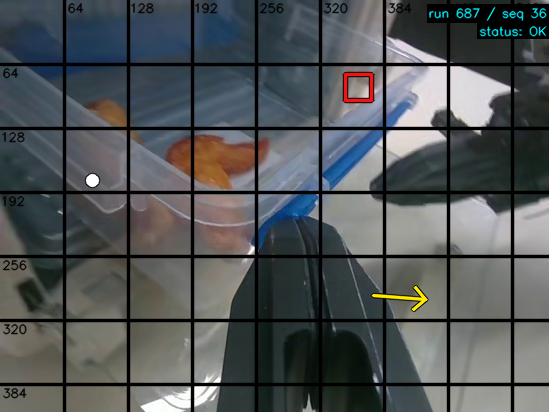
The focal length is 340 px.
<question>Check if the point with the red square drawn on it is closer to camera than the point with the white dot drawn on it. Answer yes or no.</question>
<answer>No.</answer>
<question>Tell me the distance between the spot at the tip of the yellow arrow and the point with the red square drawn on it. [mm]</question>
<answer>161</answer>
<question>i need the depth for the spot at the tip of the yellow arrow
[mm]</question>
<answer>200</answer>
